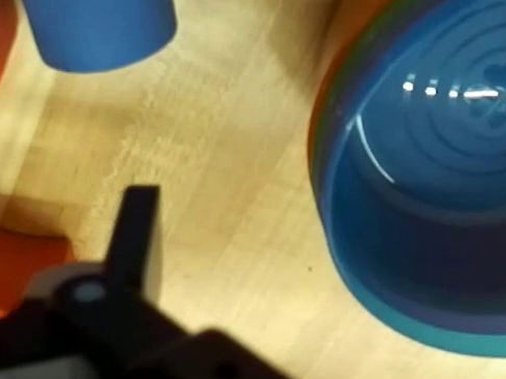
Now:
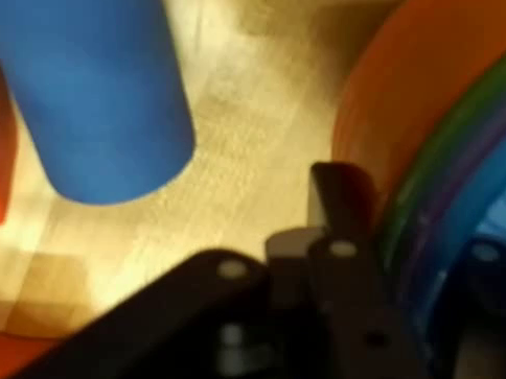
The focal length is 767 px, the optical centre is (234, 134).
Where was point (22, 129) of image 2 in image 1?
[21, 19]
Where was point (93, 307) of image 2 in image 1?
[82, 208]
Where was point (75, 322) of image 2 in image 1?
[64, 220]
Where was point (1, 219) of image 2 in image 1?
out of view
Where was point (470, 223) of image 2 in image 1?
moved
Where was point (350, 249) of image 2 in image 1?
on the gripper
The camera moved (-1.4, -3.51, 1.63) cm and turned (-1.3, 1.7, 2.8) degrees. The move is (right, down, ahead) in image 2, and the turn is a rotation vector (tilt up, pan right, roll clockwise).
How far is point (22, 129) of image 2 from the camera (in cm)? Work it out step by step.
Match in image 1: (21, 19)
Lens distortion: small
Without the rotation = (21, 19) rotated by (1.3, -1.7, -2.8) degrees = (-10, 11)
Parallax in y = 11 - 129 = -118 px
Pixels from centre = 11 - 134 = -123 px
Depth = (focal length * move down - pixels from centre * move ahead) / parallax = (767 * (-3.51) - (-123) * 1.63) / (-118) = (-2692.17 - (-200.49)) / (-118) = -2491.68 / (-118) = 21.1 cm
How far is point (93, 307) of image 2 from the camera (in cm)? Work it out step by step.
Match in image 1: (82, 208)
Lens distortion: small
Without the rotation = (82, 208) rotated by (1.3, -1.7, -2.8) degrees = (62, 199)
Parallax in y = 199 - 307 = -108 px
Pixels from centre = 199 - 134 = 65 px
Depth = (focal length * move down - pixels from centre * move ahead) / parallax = (767 * (-3.51) - 65 * 1.63) / (-108) = (-2692.17 - 105.95) / (-108) = -2798.12 / (-108) = 25.9 cm
